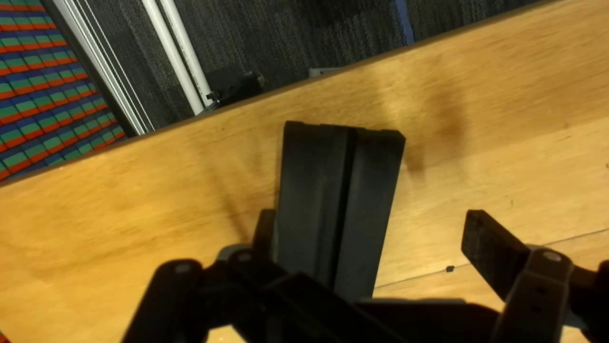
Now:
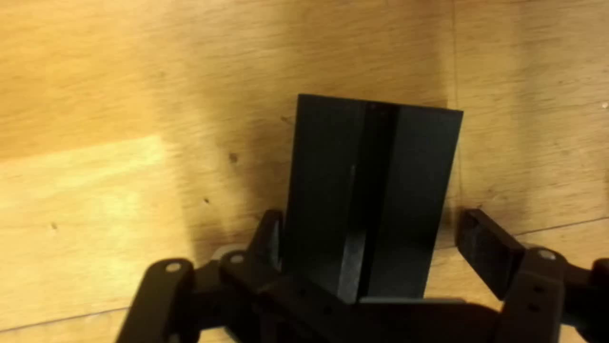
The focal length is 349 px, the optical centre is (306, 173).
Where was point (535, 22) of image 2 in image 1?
out of view
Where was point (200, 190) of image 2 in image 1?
out of view
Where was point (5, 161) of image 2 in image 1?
[589, 121]
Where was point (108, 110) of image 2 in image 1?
out of view
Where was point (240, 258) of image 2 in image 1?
on the gripper
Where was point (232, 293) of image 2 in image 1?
on the gripper
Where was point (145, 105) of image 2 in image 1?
out of view
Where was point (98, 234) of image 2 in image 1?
out of view
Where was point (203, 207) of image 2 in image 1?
out of view
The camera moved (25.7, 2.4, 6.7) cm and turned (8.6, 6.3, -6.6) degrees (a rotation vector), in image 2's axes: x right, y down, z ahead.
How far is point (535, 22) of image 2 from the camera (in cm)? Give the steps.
Same point in image 1: out of view, so can't triangulate
Depth ≈ 14.1 cm
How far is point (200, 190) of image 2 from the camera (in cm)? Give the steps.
Same point in image 1: out of view, so can't triangulate
Depth ≈ 15.1 cm
